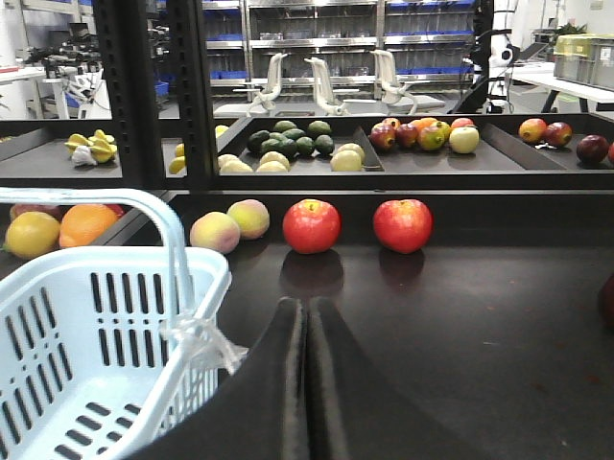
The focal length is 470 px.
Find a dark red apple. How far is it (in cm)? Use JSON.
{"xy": [591, 149], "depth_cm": 121.4}
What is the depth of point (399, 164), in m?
1.298
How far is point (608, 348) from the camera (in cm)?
54.9
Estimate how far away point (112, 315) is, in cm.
49.9
